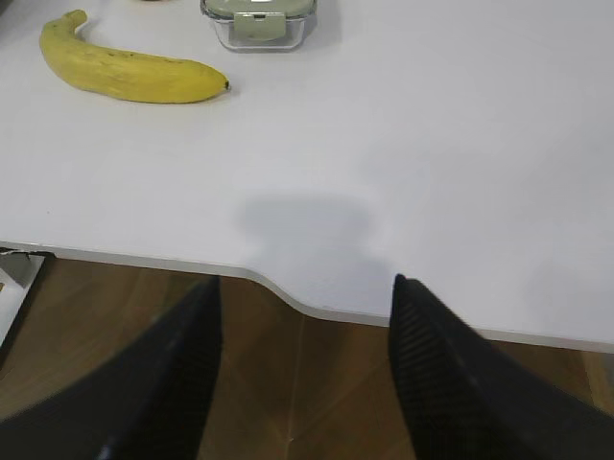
> Tell me how far into the scene the banana sits, measured from the camera.
A. 9.7 inches
B. 16.2 inches
B
> How far do I shift left or right to line up with the banana?
A. 6.1 inches right
B. 6.1 inches left
B
